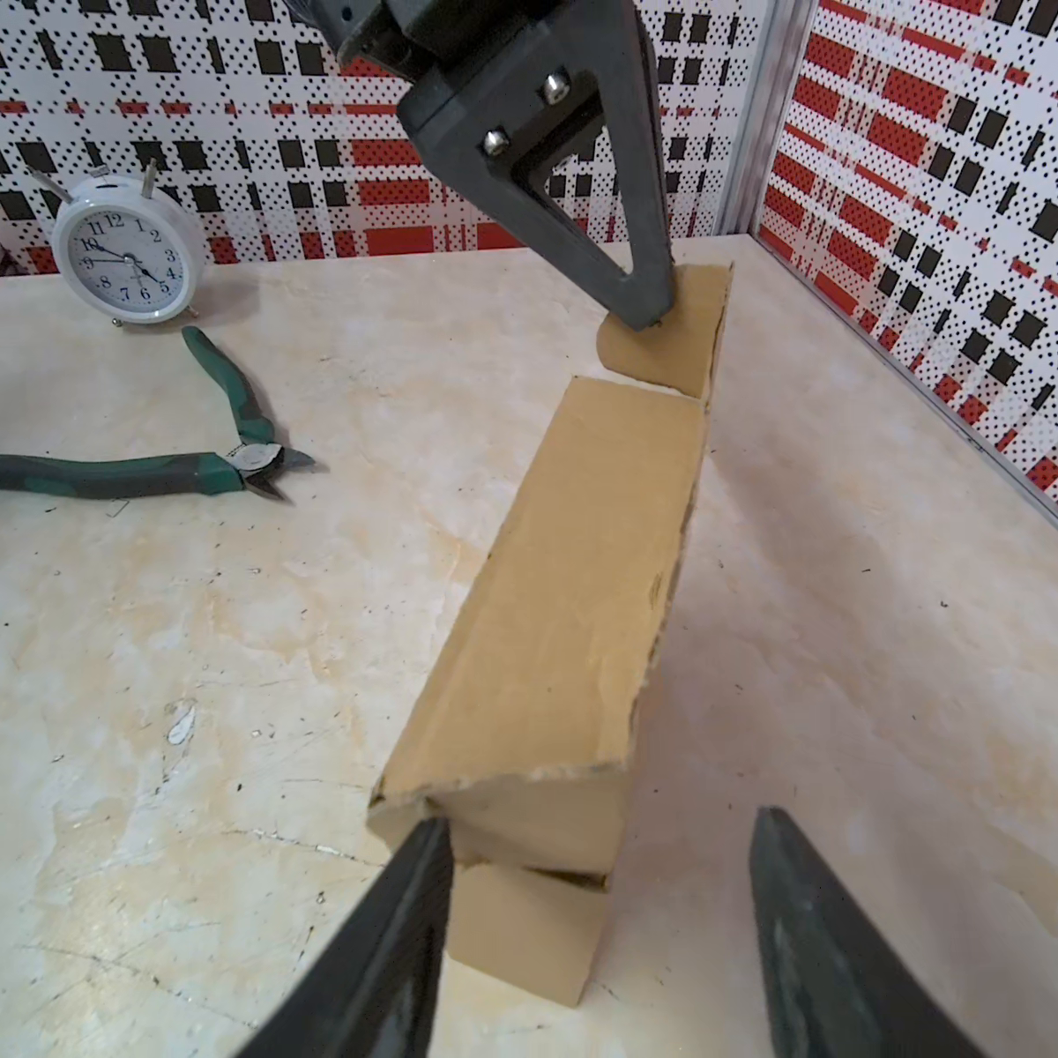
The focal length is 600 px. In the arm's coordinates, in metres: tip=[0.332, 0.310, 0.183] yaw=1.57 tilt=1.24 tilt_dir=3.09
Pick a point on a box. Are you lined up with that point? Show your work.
Box: pixel (551, 614)
Spot straight below the gripper: (522, 1012)
Error right in the image: about -0.006 m, ignoring height (the point only appears right of the landing spot because of the viewpoint)
Error up in the image: about 0.059 m
Image right, in the arm's axes = (cos(yaw), sin(yaw)) = (cos(1.57), sin(1.57)) = (0.001, 1.000)
Image up, in the arm's axes = (-sin(yaw), cos(yaw)) = (-1.000, 0.001)
Move = error right * image right + error up * image up = -0.006 * (0.001, 1.000) + 0.059 * (-1.000, 0.001) = (-0.059, -0.006) m
Goal = tip + move = (0.332, 0.310) + (-0.059, -0.006) = (0.273, 0.304) m
Length of the move = sqrt((-0.059)^2 + (-0.006)^2) = 0.059 m
Lined up (within 0.02 m)? 0.059 >= 0.02, so no
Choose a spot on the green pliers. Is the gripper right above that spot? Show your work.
Green pliers: pixel (198, 472)
Spot straight below the gripper: (522, 1012)
Error right in the image: about -0.207 m
Error up in the image: about 0.230 m
Image right, in the arm's axes = (cos(yaw), sin(yaw)) = (cos(1.57), sin(1.57)) = (0.001, 1.000)
Image up, in the arm's axes = (-sin(yaw), cos(yaw)) = (-1.000, 0.001)
Move = error right * image right + error up * image up = -0.207 * (0.001, 1.000) + 0.230 * (-1.000, 0.001) = (-0.230, -0.207) m
Goal = tip + move = (0.332, 0.310) + (-0.230, -0.207) = (0.102, 0.103) m
Length of the move = sqrt((-0.230)^2 + (-0.207)^2) = 0.309 m
Lined up (within 0.02 m)? 0.309 >= 0.02, so no
